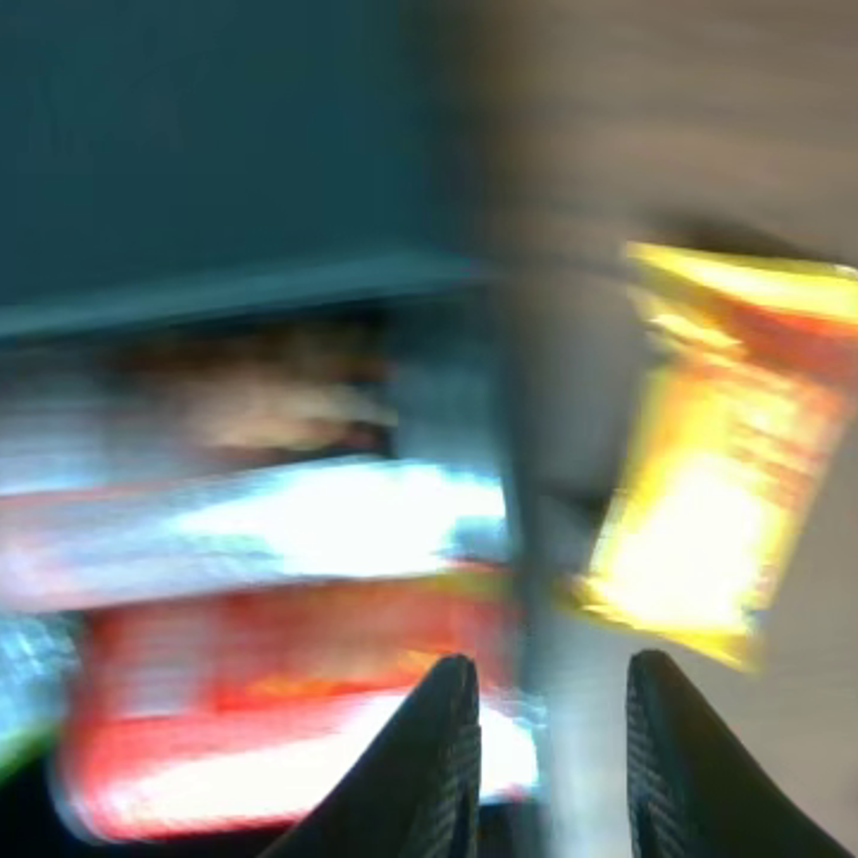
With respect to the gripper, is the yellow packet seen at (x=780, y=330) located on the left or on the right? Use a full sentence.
In this image, the yellow packet seen at (x=780, y=330) sits on the gripper's right.
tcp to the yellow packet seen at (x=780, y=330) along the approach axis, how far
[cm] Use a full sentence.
The forward distance from the fingertips along the tool axis to the yellow packet seen at (x=780, y=330) is 12.7 centimetres.
